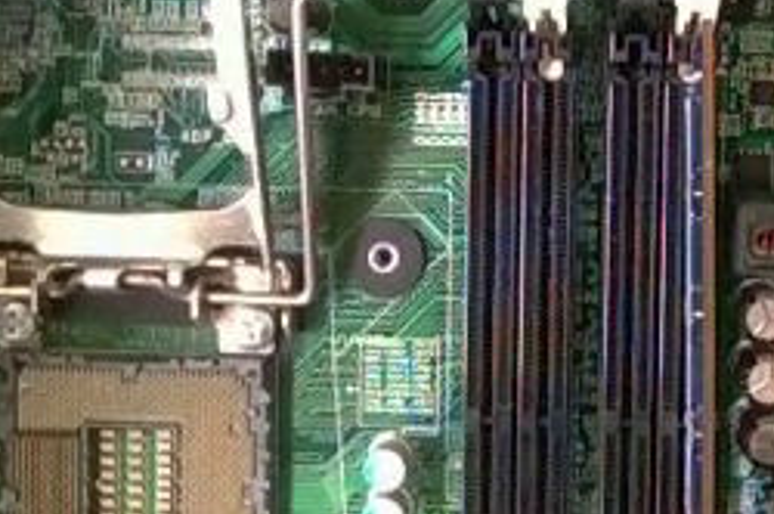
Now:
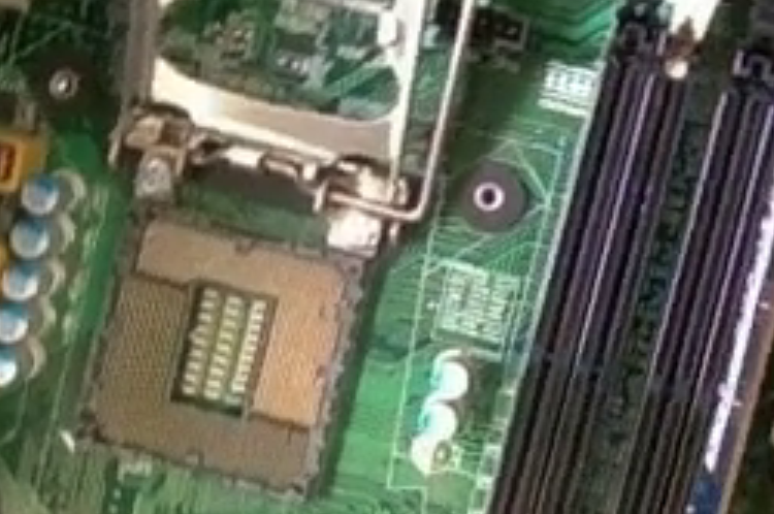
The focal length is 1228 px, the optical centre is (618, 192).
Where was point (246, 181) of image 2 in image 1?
[112, 303]
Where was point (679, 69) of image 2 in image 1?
[555, 69]
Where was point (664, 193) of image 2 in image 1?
[572, 209]
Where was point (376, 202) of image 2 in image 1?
[259, 294]
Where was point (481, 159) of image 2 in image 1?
[365, 218]
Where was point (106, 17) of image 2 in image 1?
out of view
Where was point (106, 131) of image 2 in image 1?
out of view
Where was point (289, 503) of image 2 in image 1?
out of view
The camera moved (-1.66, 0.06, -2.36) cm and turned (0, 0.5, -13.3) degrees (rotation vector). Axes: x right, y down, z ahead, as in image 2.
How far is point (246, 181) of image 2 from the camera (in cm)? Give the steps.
Match in image 1: (112, 303)
Lens distortion: small
Without the rotation = (112, 303) rotated by (0, -0.5, 13.3) degrees = (87, 182)
Disparity in x = 87 - 246 = -159 px
Pixels from centre = 87 - 618 = -531 px
Depth = (focal length * move right - pixels from centre * move ahead) / disparity = (1228 * (-1.66) - (-531) * (-2.36)) / (-159) = (-2038.48 - 1253.16) / (-159) = -3291.64 / (-159) = 20.7 cm
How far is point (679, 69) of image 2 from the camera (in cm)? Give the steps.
Match in image 1: (555, 69)
Lens distortion: small
Without the rotation = (555, 69) rotated by (0, -0.5, 13.3) degrees = (574, 57)
Disparity in x = 574 - 679 = -105 px
Pixels from centre = 574 - 618 = -44 px
Depth = (focal length * move right - pixels from centre * move ahead) / disparity = (1228 * (-1.66) - (-44) * (-2.36)) / (-105) = (-2038.48 - 103.84) / (-105) = -2142.32 / (-105) = 20.4 cm
